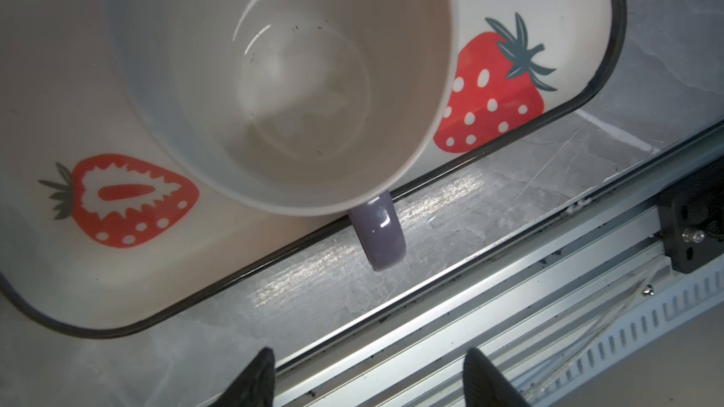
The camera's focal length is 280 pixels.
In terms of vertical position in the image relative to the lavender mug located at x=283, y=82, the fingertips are further down.
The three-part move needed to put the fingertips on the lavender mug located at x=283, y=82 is 4 centimetres left, 8 centimetres up and 9 centimetres forward.
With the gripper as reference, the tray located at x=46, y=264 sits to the left.
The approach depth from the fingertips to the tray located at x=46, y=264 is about 6 centimetres.
